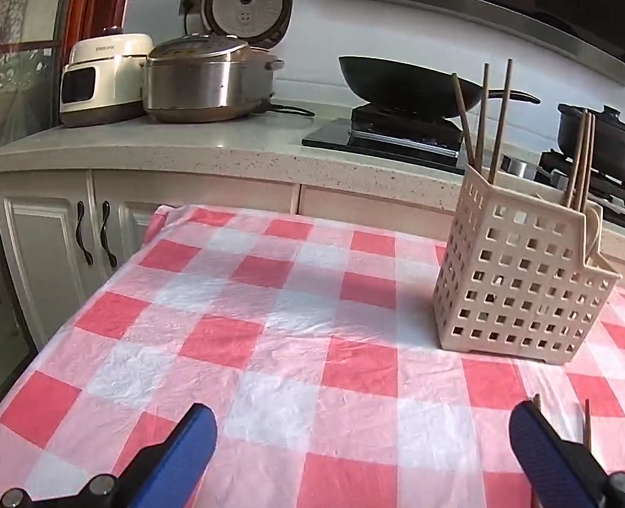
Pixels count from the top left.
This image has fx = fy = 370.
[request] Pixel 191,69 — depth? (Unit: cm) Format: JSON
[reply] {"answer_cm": 64.2}
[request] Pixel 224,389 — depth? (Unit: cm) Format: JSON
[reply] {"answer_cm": 23.9}
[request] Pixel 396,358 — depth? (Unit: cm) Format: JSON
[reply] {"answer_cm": 28.2}
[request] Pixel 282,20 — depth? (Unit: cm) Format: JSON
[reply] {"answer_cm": 83.4}
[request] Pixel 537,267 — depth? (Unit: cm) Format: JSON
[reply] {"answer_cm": 24.7}
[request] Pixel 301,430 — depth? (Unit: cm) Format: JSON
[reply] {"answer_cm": 21.4}
